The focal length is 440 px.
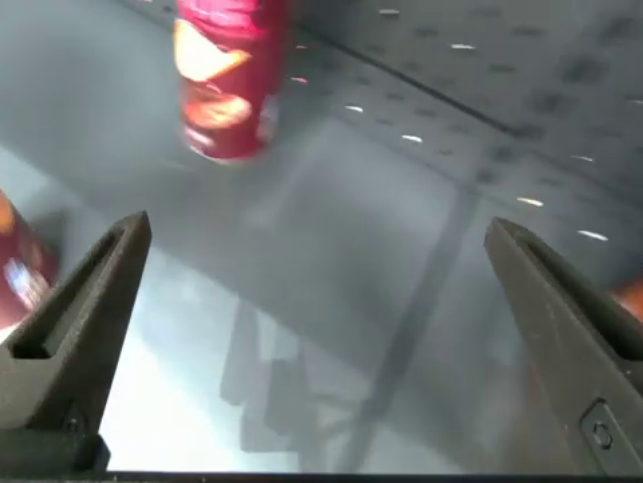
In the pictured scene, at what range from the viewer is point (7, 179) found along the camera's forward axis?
299 millimetres

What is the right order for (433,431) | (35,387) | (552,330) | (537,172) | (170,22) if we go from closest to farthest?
(35,387)
(552,330)
(433,431)
(537,172)
(170,22)

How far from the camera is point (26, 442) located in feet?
0.194

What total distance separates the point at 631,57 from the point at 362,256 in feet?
0.614

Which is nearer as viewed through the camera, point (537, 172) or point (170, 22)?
point (537, 172)

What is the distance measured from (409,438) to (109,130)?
309mm

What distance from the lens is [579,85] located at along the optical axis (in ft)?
0.830

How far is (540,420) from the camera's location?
283mm

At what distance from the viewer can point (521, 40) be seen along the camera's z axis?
0.248 m

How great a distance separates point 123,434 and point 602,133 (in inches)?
12.73

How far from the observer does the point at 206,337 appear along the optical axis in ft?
0.878

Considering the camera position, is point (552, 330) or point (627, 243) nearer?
point (552, 330)

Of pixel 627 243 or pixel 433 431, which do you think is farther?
pixel 627 243

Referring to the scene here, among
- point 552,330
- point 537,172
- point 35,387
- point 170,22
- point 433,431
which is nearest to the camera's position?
point 35,387

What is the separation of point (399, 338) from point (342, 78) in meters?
0.194

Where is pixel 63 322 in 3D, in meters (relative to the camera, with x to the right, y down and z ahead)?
(-0.050, 0.016, 0.081)

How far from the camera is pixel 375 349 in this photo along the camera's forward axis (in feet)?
0.941

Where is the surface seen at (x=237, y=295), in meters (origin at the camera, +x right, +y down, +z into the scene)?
(-0.055, 0.036, 0.286)

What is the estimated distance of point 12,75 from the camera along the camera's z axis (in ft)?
1.152

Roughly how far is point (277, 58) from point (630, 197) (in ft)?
0.787

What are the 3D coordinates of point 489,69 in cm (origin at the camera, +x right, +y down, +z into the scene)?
(10.0, -10.3, 26.8)

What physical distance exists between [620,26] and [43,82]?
15.82 inches

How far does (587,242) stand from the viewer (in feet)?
1.082
